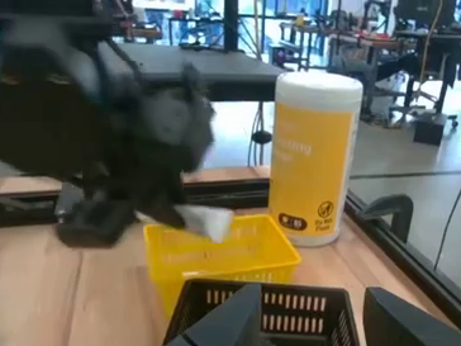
Distance the end effector must still advance to draw even with the black bin at (308, 321)? Answer in millimetres.
The black bin at (308, 321) is 252 millimeters ahead.
Distance the end effector must still advance to draw even with the yellow bin at (261, 241)? Answer in millimetres.
The yellow bin at (261, 241) is 386 millimeters ahead.
Compute the lateral displacement of the yellow bin at (261, 241) from the center of the fingertips. Answer in millimetres.
My estimate is 36 millimeters left.
vertical offset of the black bin at (308, 321) from the tool axis in the gripper's own frame? Answer in millimetres.
Roughly 170 millimeters down.
